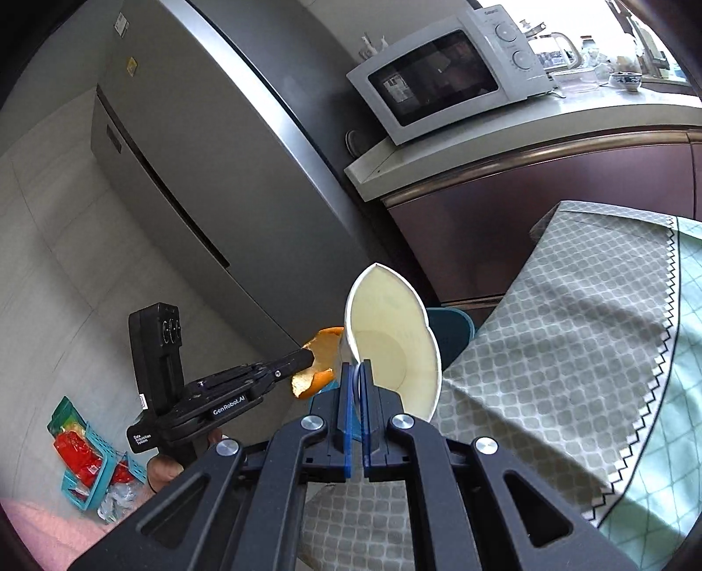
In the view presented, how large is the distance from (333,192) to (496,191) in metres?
0.32

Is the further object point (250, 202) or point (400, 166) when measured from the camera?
point (250, 202)

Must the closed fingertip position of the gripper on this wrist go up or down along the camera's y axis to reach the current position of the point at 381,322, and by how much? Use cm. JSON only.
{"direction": "up", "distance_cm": 2.5}

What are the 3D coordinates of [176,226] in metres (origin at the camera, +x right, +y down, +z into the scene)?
(-0.625, -0.275, 0.780)

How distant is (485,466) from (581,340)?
6.18 inches

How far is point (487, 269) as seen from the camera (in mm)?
547

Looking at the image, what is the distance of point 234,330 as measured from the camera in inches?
47.67

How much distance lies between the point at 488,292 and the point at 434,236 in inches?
7.72

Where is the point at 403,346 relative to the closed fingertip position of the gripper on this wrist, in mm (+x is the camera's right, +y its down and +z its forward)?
(31, -10, 36)

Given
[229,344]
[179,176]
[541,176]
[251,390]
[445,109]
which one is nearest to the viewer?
[251,390]

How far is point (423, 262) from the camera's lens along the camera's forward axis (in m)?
0.62

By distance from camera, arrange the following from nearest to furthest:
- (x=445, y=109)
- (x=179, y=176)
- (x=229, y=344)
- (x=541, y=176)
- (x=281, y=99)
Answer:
(x=541, y=176), (x=281, y=99), (x=445, y=109), (x=179, y=176), (x=229, y=344)

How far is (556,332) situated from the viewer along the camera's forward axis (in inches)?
6.32

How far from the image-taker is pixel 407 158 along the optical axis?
48.0 centimetres

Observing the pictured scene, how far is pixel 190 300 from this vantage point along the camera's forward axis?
1090mm

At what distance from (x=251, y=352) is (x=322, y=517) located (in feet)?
3.99

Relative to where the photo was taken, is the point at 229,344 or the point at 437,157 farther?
the point at 229,344

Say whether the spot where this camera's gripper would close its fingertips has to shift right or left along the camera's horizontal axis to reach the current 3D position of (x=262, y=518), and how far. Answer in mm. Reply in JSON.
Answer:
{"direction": "left", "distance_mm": 21}

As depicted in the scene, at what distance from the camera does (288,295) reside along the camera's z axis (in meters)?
0.78

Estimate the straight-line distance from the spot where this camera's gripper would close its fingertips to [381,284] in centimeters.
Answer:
6.3

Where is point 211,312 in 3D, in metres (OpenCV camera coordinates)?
(-0.667, 0.039, 1.157)

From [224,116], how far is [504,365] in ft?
2.02

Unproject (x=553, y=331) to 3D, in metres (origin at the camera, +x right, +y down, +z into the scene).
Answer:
(0.154, 0.021, 0.163)

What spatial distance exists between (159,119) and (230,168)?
29.9cm

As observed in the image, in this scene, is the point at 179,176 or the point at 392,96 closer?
the point at 392,96

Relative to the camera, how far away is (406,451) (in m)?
0.07

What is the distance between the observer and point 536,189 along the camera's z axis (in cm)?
36.4
